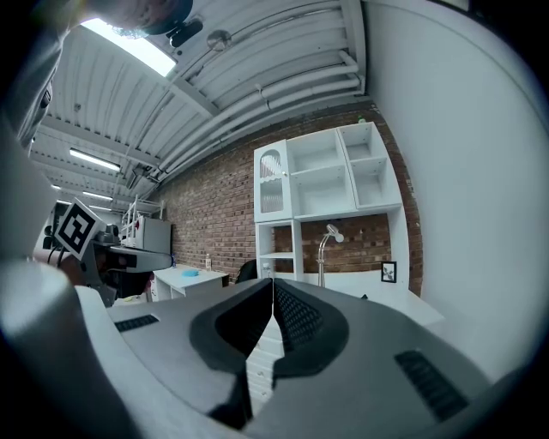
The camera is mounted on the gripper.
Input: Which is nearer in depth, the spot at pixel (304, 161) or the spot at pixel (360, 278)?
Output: spot at pixel (360, 278)
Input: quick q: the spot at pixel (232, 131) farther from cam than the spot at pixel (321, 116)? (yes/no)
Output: yes
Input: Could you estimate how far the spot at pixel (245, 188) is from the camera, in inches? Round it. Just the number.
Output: 57
